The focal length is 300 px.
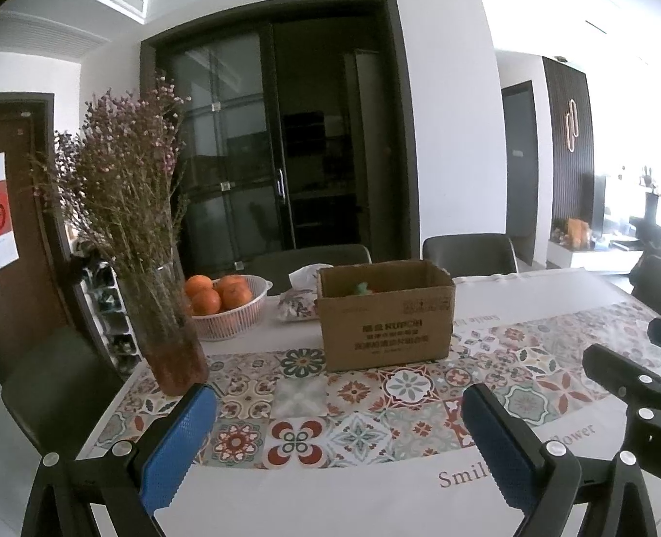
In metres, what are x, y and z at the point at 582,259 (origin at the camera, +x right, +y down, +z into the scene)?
(2.349, -0.164, 2.063)

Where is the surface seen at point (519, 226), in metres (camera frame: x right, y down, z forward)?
(2.210, -0.553, 2.997)

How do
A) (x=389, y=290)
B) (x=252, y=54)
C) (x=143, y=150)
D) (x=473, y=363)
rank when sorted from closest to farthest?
1. (x=143, y=150)
2. (x=473, y=363)
3. (x=389, y=290)
4. (x=252, y=54)

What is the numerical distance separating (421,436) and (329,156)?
65.35 inches

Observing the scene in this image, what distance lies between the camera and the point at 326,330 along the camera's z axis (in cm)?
48.6

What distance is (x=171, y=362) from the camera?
1.541 feet

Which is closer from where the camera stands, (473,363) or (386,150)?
(473,363)

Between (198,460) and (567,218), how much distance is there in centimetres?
342.2

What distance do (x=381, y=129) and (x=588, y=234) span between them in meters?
2.223

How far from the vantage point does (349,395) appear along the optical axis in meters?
0.462

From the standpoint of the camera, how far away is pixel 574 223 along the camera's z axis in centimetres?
210.3

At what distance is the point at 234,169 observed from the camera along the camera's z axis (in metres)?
1.647

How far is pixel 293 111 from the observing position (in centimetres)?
162.9

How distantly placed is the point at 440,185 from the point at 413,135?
321mm

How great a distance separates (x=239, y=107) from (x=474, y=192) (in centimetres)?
145.8

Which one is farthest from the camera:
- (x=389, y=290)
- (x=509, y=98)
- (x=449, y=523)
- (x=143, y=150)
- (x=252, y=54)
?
(x=509, y=98)

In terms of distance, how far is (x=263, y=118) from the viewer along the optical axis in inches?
60.85

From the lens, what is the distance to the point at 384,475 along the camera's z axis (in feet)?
1.006

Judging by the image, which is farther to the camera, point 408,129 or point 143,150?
point 408,129

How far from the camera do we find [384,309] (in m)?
0.472

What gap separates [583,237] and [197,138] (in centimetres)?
324.3

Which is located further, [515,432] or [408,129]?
[408,129]

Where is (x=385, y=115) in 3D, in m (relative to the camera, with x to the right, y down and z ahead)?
(0.332, -0.959, 1.661)
